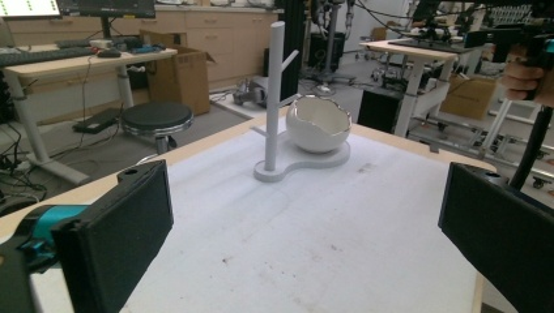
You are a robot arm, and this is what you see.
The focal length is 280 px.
Is the point at (x=158, y=144) nearer to the point the photo was taken from than the point at (x=251, y=275)?
No.
How far does the point at (x=216, y=282) lie from the point of view of this shot? Tell me briefly.
The point at (x=216, y=282) has a depth from the camera of 0.33 m.
how far is it the point at (x=431, y=52) to the point at (x=133, y=97)
Tell me briefly.
A string stretched from the point at (x=431, y=52) to the point at (x=133, y=97) would measure 2.42 m.
What's the z-distance of the point at (x=194, y=128) from the camera? Tell me briefly.
The distance between the lens and the point at (x=194, y=128) is 2.26 m.
how far away is the point at (x=431, y=52) from the camera in this shot
Tell me briefly.
The camera is separated from the point at (x=431, y=52) by 1.86 m.
